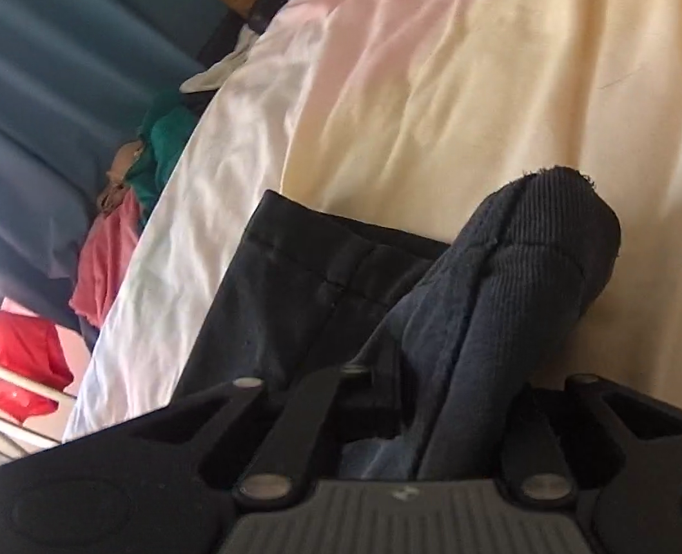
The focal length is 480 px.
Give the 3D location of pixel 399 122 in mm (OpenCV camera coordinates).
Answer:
(30, -81, 245)

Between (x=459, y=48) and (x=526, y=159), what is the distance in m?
0.10

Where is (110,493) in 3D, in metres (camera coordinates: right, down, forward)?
(-0.032, 0.030, 0.056)

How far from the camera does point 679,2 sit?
122 mm

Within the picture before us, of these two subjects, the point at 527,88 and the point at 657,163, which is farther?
the point at 527,88

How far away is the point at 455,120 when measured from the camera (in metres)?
0.21

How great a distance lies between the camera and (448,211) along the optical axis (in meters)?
0.18

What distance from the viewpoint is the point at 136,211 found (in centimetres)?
113.1

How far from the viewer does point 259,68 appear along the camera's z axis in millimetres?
478

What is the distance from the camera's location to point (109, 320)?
1.637 ft

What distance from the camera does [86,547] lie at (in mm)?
46

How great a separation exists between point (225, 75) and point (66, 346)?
0.83 metres

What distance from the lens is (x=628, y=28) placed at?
14.0 cm

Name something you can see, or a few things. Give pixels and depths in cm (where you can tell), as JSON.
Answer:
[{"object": "black garment", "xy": [529, 274]}, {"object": "bed sheet", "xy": [658, 61], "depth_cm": 12.6}]

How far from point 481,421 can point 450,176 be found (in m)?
0.14

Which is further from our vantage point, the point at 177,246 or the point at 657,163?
the point at 177,246

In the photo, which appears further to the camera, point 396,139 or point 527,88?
point 396,139

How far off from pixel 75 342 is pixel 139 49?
893 mm
